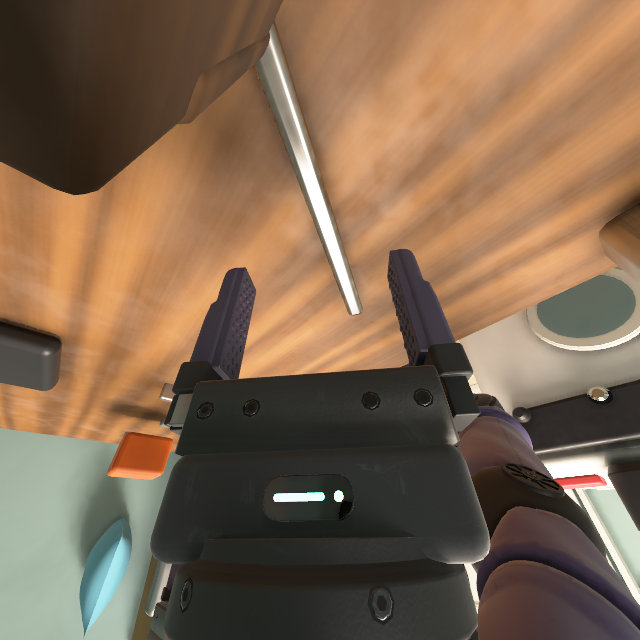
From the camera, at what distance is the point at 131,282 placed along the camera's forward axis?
0.23m

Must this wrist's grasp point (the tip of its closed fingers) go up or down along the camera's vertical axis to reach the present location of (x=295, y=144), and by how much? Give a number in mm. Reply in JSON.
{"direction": "up", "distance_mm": 70}

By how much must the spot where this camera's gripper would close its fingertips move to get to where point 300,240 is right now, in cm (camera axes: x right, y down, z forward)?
(-1.4, -3.6, 6.5)

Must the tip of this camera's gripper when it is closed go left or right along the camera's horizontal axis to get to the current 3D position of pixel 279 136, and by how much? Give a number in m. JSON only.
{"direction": "left", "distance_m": 0.022}

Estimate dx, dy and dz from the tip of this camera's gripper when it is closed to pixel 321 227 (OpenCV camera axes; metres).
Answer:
(0.002, -0.039, 0.046)

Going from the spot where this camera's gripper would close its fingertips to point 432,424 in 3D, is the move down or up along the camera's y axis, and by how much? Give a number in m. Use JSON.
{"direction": "down", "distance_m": 0.049}

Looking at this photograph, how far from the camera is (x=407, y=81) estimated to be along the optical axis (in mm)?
125

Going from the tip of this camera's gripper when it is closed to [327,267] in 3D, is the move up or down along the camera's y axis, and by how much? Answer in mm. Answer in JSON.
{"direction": "up", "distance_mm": 20}

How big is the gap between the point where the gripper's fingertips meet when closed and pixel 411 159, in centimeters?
9.3

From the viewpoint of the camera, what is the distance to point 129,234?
0.19 m

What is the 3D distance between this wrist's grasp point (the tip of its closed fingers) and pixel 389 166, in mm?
85

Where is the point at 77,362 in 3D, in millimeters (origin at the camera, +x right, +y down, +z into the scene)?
(-313, 55, 330)

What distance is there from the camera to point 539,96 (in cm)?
13.0

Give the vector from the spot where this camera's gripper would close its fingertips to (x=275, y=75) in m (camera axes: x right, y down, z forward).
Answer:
(-0.019, -0.087, -0.012)

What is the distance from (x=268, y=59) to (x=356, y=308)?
0.568ft

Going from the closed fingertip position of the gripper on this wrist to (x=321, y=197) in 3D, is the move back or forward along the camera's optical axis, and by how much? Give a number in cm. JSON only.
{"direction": "forward", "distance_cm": 3.1}

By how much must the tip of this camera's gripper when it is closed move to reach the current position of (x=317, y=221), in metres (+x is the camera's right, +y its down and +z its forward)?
(-0.001, -0.042, 0.043)

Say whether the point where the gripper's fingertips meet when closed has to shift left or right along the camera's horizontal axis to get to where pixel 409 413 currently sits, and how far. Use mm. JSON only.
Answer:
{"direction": "right", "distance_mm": 23}
